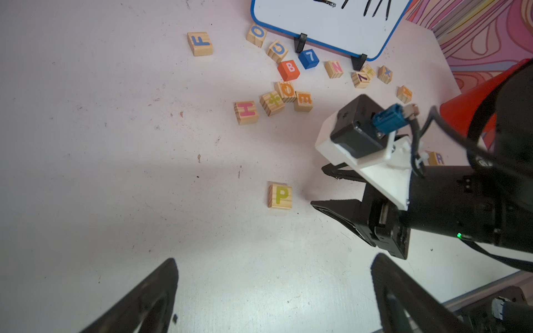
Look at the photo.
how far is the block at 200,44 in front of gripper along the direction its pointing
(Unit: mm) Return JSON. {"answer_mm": 264}
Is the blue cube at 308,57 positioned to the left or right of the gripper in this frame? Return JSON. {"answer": "right"}
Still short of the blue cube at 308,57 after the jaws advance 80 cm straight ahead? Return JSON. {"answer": false}
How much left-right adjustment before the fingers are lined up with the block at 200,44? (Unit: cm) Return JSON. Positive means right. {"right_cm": -9.9}
